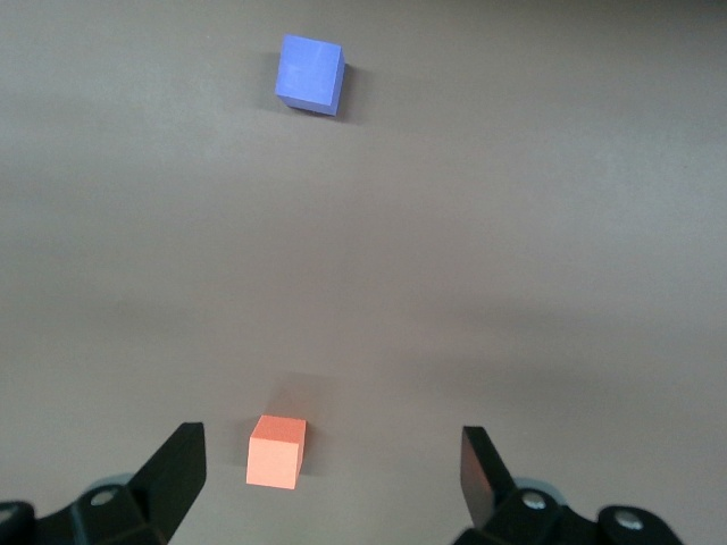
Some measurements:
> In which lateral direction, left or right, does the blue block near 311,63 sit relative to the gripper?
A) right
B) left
B
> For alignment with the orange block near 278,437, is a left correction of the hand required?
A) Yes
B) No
A
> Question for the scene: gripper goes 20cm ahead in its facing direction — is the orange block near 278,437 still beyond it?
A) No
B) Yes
B
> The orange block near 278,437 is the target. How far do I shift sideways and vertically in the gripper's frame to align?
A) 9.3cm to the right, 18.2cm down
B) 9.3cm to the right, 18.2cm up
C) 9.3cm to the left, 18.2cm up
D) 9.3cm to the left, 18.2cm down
D
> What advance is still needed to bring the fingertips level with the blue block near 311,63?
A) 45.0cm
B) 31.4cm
B
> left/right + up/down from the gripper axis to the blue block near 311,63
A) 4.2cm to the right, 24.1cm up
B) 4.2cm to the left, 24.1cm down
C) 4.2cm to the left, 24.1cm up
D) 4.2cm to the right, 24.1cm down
C
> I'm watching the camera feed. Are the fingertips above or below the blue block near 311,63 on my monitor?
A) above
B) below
B
